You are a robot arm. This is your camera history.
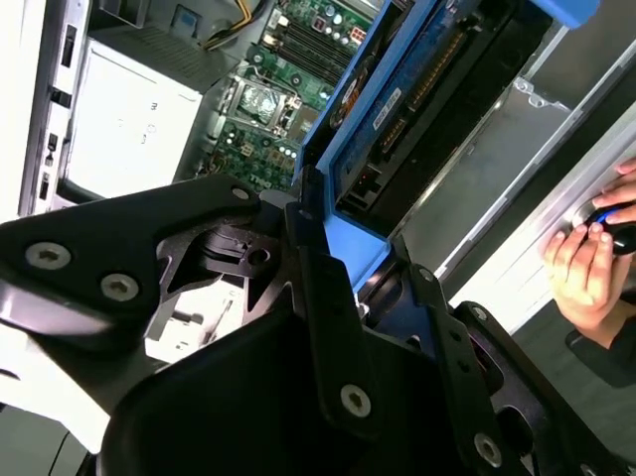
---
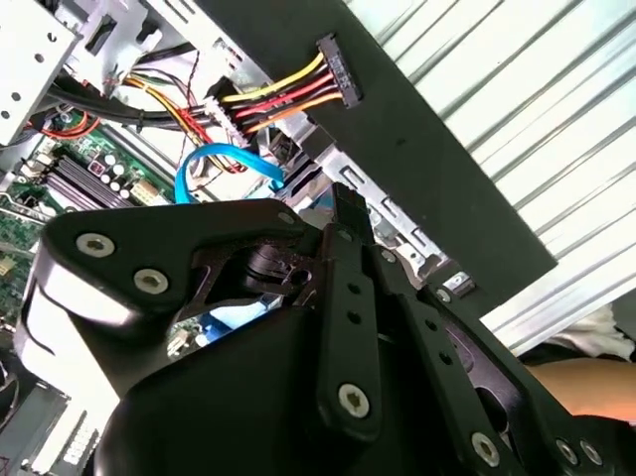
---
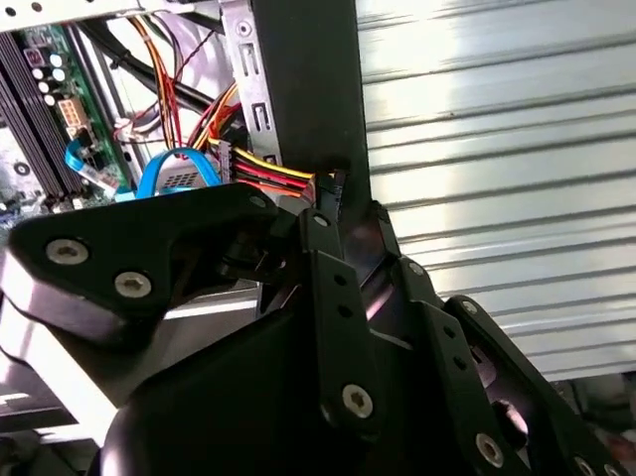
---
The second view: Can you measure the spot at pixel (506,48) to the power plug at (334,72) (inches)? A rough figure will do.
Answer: About 9 in.
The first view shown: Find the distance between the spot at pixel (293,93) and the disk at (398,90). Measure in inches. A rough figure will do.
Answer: About 12 in apart.
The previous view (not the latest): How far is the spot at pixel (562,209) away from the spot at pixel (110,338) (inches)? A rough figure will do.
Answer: Straight line: 16 in.
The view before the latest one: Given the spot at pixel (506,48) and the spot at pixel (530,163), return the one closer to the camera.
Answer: The spot at pixel (506,48) is closer.
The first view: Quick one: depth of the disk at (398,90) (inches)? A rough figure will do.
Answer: Depth: 5 in.
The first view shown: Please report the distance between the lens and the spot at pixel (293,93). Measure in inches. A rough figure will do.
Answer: Around 16 in.
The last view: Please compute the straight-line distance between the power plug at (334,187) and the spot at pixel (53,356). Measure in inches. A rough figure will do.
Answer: Straight line: 4 in.
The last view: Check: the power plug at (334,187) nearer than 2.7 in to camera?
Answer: no
